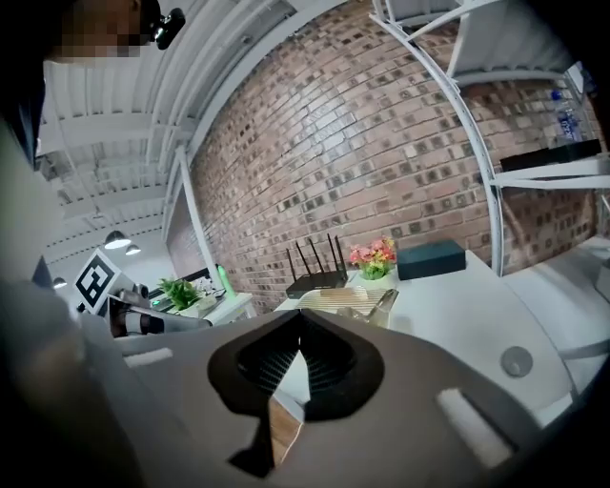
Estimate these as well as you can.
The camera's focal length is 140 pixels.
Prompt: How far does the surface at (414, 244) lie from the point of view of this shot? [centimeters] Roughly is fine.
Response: 52

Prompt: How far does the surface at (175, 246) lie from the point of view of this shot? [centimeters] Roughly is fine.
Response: 298

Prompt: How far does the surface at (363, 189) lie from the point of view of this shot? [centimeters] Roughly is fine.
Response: 58

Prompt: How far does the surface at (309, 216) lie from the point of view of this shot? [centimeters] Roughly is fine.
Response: 76

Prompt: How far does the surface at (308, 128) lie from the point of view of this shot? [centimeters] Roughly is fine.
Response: 62

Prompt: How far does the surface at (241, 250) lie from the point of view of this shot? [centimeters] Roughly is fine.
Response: 122

